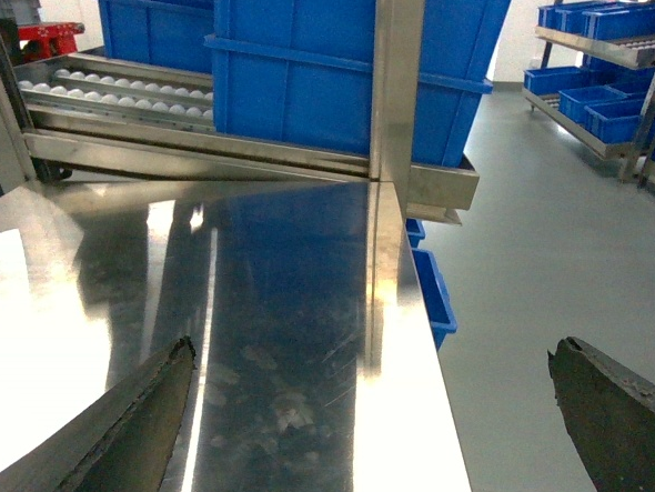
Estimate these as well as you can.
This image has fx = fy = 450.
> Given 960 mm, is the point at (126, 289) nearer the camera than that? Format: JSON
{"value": true}
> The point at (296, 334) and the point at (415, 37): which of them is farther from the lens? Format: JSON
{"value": "point at (415, 37)"}
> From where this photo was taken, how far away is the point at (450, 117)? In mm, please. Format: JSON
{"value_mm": 761}
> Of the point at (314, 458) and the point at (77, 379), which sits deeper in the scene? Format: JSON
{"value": "point at (77, 379)"}
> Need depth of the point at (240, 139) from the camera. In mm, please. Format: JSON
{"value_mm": 767}
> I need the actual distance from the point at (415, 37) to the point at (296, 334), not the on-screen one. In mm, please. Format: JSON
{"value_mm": 454}
